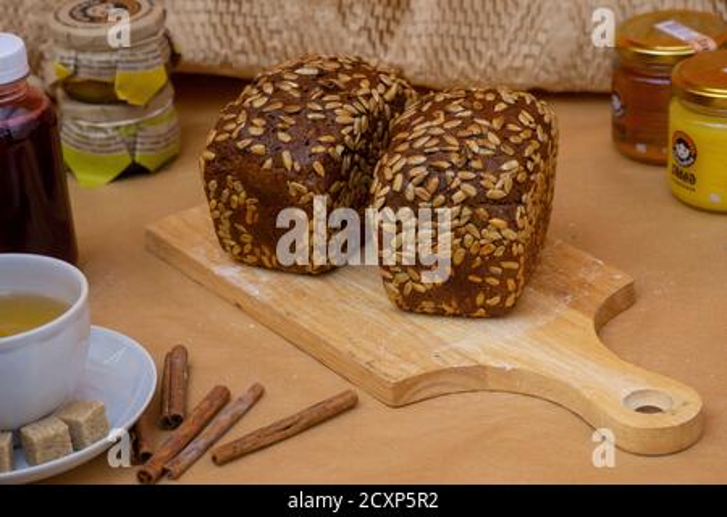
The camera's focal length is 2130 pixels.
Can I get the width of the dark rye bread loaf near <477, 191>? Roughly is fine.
95 mm
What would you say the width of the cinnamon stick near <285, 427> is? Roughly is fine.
9 mm
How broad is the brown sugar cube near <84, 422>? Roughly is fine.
20 mm
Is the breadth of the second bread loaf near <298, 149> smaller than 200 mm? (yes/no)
Yes
